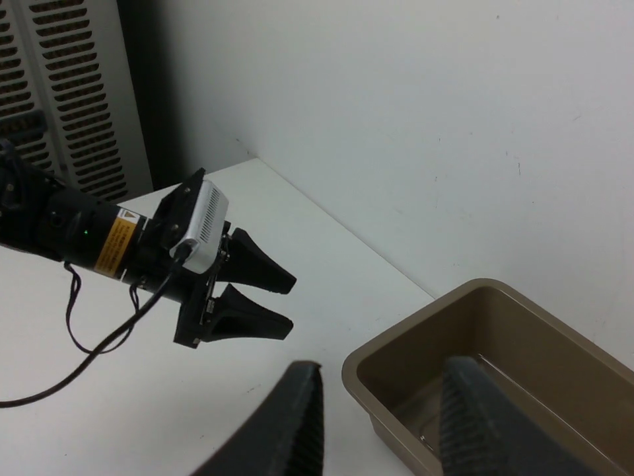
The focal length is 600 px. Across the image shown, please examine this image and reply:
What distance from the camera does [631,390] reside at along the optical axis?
1.813 ft

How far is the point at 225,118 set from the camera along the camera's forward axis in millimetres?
1086

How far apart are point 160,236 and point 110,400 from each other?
266mm

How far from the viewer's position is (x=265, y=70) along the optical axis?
91.5 cm

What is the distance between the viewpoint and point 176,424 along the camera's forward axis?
0.627 m

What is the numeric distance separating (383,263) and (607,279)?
0.333m

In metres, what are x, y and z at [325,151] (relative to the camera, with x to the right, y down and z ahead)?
(0.012, -0.125, 0.864)

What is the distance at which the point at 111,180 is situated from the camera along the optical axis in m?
1.155

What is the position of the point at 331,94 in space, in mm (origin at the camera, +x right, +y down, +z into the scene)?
(19, -191, 803)

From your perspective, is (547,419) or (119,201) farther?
(119,201)

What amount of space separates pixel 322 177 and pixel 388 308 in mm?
239

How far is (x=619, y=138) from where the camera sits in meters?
0.494

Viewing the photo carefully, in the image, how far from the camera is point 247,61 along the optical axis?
94.9 cm

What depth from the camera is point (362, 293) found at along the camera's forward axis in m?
0.785

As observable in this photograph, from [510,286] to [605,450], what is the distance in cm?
19.3

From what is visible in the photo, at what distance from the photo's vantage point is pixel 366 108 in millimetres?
752

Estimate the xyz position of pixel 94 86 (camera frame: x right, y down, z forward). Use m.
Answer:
(-0.370, -0.253, 1.042)

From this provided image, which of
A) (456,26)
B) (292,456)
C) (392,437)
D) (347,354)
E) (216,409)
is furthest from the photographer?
(347,354)

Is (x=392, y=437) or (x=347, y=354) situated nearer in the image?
(x=392, y=437)

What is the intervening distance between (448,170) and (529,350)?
0.219 m

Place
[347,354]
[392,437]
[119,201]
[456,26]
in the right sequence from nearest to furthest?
[392,437], [456,26], [347,354], [119,201]

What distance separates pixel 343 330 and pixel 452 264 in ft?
0.511

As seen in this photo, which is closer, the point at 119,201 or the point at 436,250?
the point at 436,250
